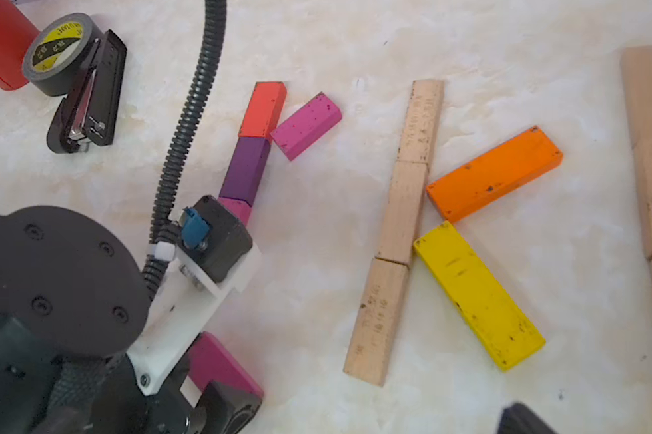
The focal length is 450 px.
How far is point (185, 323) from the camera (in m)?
0.234
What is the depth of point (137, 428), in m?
0.226
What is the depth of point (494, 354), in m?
0.268
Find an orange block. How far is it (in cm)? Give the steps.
Pixel: (497, 172)
Endpoints: (436, 206), (552, 143)
Size in pixels = sqrt((552 - 436)**2 + (206 - 143)**2) = 132 px
Actual size ~ 9.1 cm
Distance = focal length * actual size / size in pixels = 450 * 9.1 / 132 = 31.0 cm
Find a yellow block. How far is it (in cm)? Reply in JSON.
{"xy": [510, 339], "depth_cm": 26.9}
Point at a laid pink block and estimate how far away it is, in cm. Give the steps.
Pixel: (319, 114)
Endpoints: (279, 147), (333, 102)
Size in pixels = sqrt((333 - 279)**2 + (147 - 102)**2) = 70 px
Actual size ~ 6.1 cm
Distance = focal length * actual size / size in pixels = 450 * 6.1 / 70 = 39.2 cm
